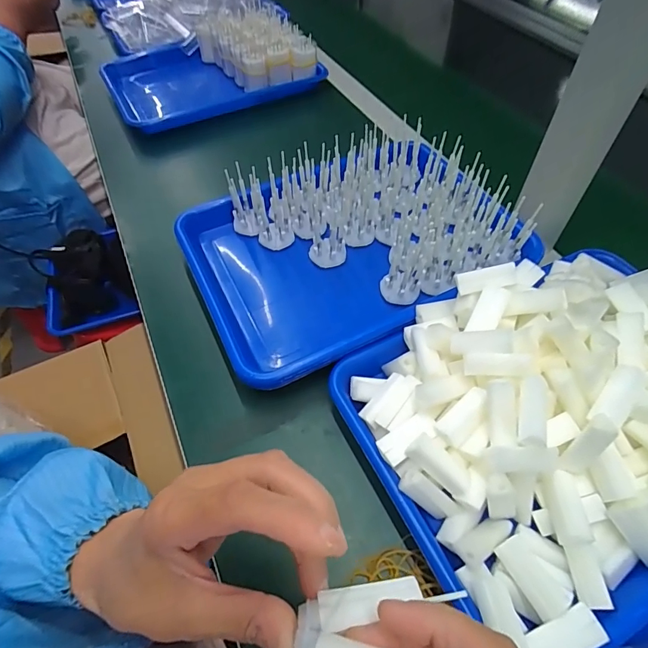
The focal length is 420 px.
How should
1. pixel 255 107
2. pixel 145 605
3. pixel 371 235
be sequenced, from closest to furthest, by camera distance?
pixel 145 605, pixel 371 235, pixel 255 107

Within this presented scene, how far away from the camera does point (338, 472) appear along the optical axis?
33.9 centimetres

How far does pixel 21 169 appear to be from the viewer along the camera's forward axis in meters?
0.840

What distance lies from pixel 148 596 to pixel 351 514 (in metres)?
0.171

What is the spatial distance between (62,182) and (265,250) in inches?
26.71

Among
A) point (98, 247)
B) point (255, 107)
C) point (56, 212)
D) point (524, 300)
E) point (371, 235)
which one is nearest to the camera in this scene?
point (524, 300)

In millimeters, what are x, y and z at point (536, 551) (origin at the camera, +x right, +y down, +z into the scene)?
(145, 155, 285)

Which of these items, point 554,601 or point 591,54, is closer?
point 554,601

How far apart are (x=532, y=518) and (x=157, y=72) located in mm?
880

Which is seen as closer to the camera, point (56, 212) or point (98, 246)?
point (98, 246)

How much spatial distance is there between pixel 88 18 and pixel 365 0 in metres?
1.541

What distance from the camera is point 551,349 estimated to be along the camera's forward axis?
12.71 inches

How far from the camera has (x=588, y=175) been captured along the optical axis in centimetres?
39.3

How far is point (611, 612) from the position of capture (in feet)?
0.840

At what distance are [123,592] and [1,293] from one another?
1137mm

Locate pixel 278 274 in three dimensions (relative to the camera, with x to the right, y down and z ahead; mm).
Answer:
(-49, -54, 453)

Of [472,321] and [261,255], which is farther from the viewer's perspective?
[261,255]

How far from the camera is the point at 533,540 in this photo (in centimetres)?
28.9

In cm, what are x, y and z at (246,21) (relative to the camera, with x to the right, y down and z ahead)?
(-13.6, -53.1, 73.5)

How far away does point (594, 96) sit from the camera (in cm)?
35.1

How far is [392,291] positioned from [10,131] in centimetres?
87.9

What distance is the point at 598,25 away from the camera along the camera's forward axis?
0.318 m

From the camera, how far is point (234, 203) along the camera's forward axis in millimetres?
463
